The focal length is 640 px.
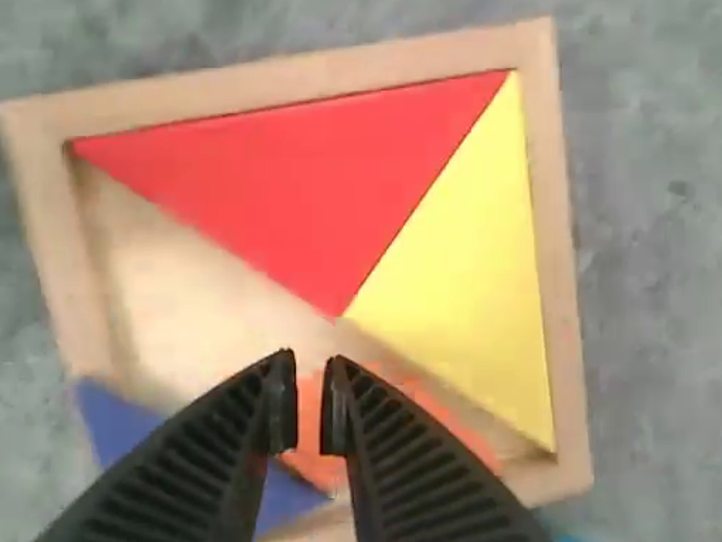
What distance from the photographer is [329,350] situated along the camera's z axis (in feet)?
0.520

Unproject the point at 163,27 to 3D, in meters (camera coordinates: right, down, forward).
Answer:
(-0.043, -0.054, 0.139)

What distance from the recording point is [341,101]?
0.143 m

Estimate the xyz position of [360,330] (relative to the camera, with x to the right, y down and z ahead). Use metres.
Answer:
(0.000, 0.015, 0.158)

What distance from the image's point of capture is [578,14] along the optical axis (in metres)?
0.161

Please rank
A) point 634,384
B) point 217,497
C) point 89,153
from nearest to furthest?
point 217,497 < point 89,153 < point 634,384

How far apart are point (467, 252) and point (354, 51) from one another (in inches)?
2.13

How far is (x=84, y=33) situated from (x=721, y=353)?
189 millimetres

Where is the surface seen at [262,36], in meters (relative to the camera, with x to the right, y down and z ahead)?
(-0.022, -0.053, 0.145)

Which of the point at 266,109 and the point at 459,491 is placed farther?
the point at 266,109

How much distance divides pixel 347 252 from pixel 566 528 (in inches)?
4.35

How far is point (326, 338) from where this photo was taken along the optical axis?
158 millimetres

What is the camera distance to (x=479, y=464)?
96 millimetres

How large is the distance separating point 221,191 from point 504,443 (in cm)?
10.0

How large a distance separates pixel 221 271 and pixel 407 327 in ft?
0.153

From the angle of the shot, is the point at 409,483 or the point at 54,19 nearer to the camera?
the point at 409,483

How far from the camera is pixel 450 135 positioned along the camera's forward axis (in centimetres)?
15.0

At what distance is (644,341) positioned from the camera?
0.186 meters

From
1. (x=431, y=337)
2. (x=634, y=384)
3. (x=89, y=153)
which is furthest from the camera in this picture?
(x=634, y=384)

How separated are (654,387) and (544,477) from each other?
4.4 cm

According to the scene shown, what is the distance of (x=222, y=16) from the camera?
0.142 m

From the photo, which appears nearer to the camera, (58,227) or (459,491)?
(459,491)

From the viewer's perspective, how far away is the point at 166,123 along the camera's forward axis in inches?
5.37
